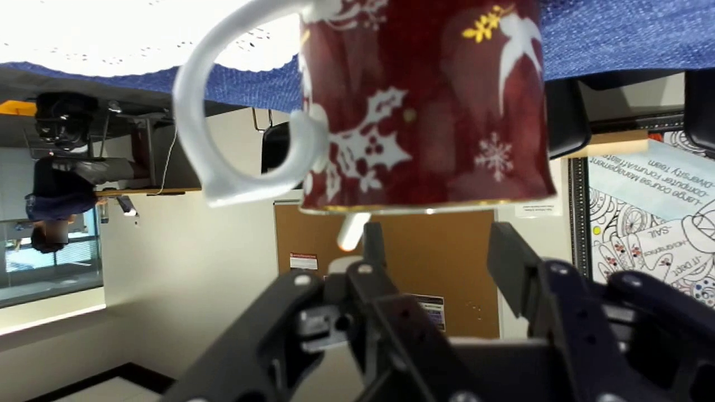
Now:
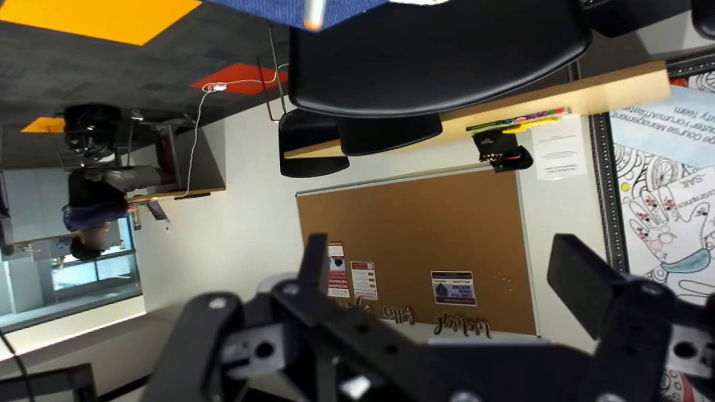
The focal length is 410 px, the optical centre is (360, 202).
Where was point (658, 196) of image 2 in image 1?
[626, 242]
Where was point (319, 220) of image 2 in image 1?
[296, 231]
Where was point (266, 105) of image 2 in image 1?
[251, 111]
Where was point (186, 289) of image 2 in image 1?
[150, 287]
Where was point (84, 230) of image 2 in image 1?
[47, 221]
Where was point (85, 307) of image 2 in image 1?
[41, 295]
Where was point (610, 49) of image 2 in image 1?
[596, 101]
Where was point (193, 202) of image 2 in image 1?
[166, 200]
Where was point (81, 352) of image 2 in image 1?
[37, 344]
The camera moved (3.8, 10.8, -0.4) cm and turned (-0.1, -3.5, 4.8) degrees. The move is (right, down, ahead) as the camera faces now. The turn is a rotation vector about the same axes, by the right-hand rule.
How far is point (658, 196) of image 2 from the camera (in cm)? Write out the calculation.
Match in image 1: (626, 242)
Lens distortion: small
Corrected for the turn = (626, 242) rotated by (0.1, 3.5, -4.8) degrees = (666, 219)
Disparity in y = 219 − 196 = 23 px
Pixels from centre = 219 − 202 = 17 px
Depth = (focal length × move down − pixels from centre × move ahead) ÷ disparity = (410 × 10.8 − 17 × (-0.4)) ÷ 23 = (4428 − (-6.8)) ÷ 23 = 4434.8 ÷ 23 = 192.8 cm
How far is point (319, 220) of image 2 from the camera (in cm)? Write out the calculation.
Match in image 1: (296, 231)
Lens distortion: small
Corrected for the turn = (296, 231) rotated by (0.1, 3.5, -4.8) degrees = (324, 234)
Disparity in y = 234 − 220 = 14 px
Pixels from centre = 234 − 202 = 32 px
Depth = (focal length × move down − pixels from centre × move ahead) ÷ disparity = (410 × 10.8 − 32 × (-0.4)) ÷ 14 = (4428 − (-12.8)) ÷ 14 = 4440.8 ÷ 14 = 317.2 cm
